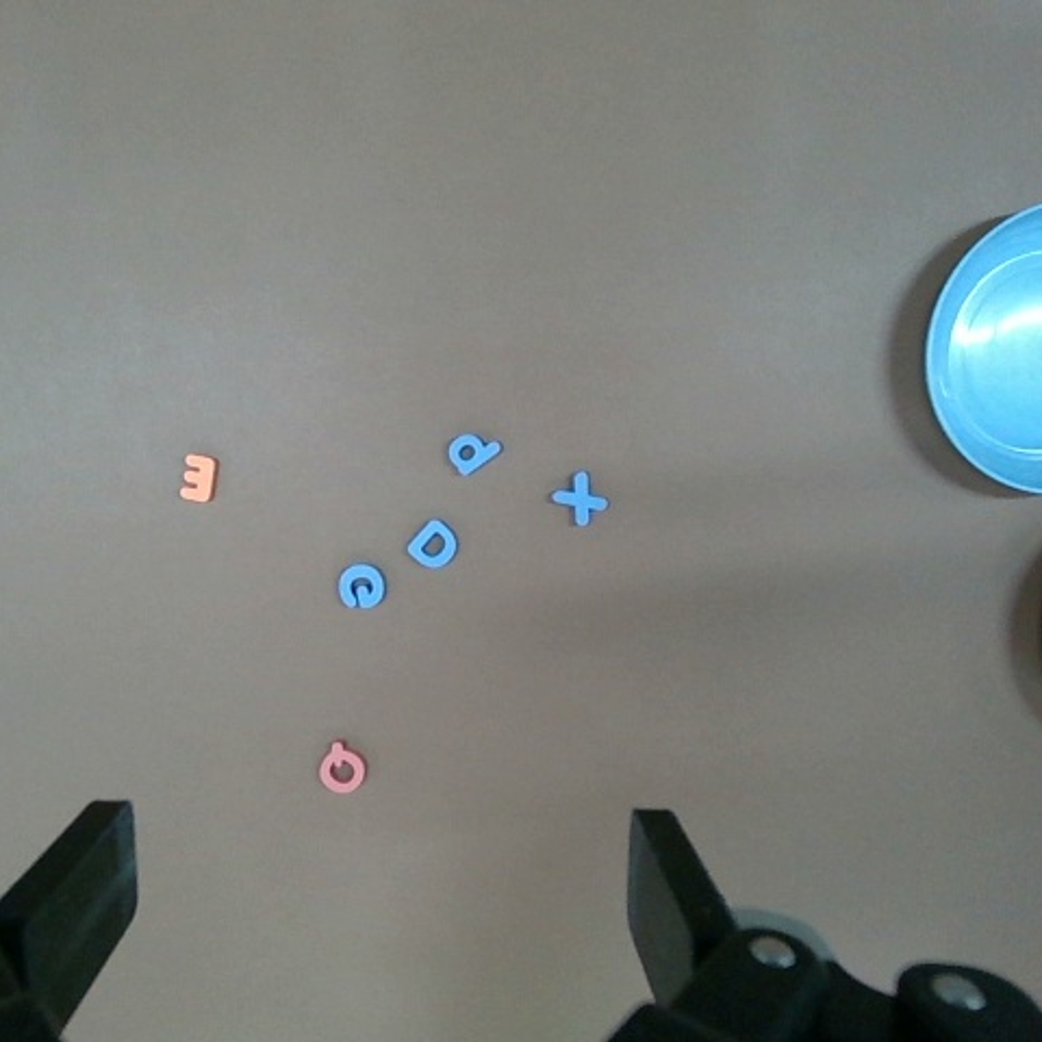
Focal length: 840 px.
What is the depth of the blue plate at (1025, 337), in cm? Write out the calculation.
Actual span ≈ 18.8 cm
Opposite edges: (1025, 211), (1025, 489)
Span in the image = 489 − 211 = 278 px
Distance from the camera = focal length × actual span ÷ span in the image = 840 × 18.8 ÷ 278 = 56.8 cm
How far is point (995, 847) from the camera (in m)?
0.636
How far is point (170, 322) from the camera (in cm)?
58.7
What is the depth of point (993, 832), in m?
0.635
